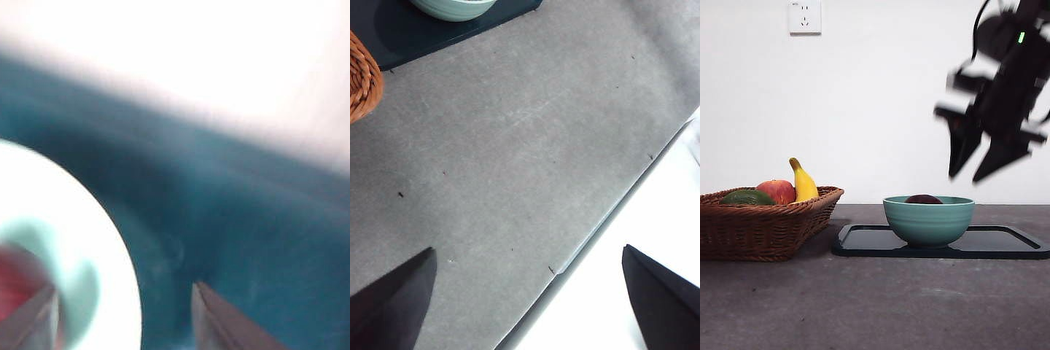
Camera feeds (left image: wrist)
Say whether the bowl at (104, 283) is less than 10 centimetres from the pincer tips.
yes
